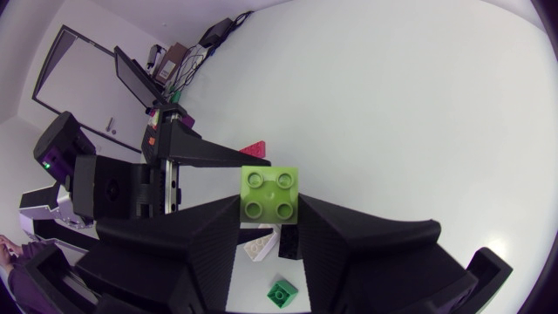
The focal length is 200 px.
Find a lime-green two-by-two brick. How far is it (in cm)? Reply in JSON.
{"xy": [270, 182], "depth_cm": 10.8}
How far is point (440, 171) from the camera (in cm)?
17.0
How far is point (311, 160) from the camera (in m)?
0.299
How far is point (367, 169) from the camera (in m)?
0.237
